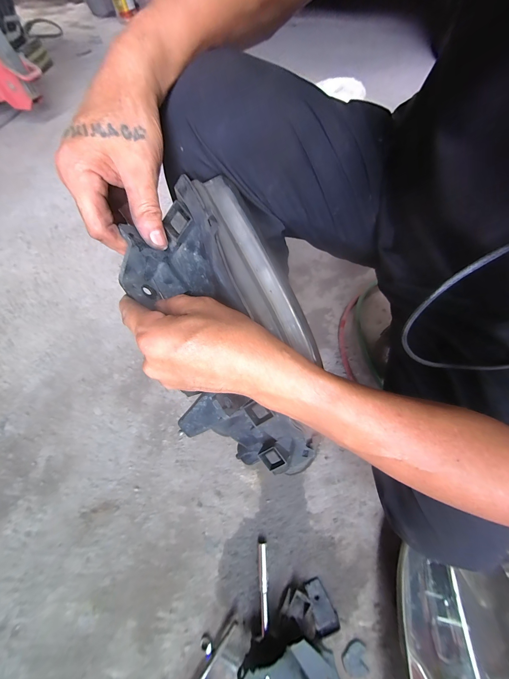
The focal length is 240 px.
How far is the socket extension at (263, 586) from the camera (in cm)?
41.8
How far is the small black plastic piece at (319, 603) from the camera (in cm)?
40.5
